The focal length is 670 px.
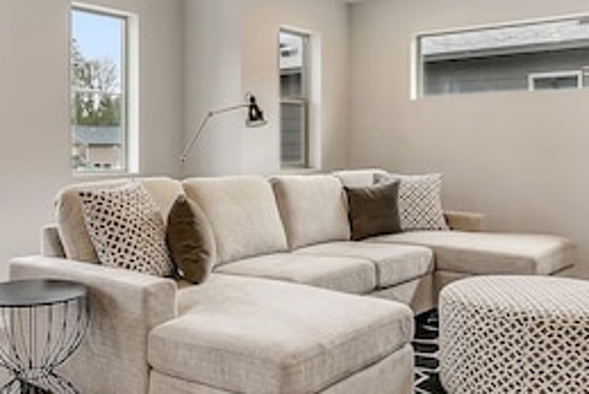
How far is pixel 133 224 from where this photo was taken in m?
2.97

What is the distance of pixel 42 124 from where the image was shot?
431 centimetres

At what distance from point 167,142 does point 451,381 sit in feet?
10.0

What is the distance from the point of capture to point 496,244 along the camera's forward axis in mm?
4421

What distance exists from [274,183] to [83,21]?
183cm

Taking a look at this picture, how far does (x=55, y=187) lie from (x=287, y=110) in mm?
2204

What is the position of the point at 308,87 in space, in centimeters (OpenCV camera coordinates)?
(11, -99, 591)

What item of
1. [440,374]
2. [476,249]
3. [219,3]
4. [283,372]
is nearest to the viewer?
[283,372]

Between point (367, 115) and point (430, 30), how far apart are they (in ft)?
3.09

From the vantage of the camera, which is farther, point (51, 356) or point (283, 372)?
point (51, 356)

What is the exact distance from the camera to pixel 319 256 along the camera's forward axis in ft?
13.0

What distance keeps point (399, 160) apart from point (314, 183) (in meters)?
1.53

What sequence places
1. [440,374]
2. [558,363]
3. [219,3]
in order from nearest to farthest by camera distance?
[558,363] → [440,374] → [219,3]

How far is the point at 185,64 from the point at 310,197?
5.45 ft

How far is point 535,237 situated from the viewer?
15.4ft

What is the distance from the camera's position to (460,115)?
18.2 feet

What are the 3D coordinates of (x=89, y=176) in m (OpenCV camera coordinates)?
(-1.47, -0.16, 4.70)

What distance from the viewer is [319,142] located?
232 inches

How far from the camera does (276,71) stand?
17.6ft

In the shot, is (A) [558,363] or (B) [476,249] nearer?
(A) [558,363]

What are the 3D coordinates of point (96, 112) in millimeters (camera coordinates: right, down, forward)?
(-1452, -624, 4779)

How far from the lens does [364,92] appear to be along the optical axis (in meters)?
6.12
